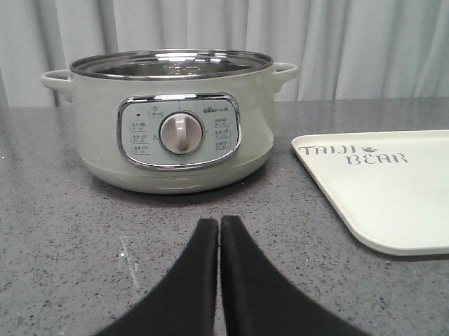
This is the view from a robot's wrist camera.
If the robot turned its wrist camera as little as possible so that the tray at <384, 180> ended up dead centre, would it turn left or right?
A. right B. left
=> A
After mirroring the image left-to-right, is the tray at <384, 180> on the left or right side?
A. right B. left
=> B
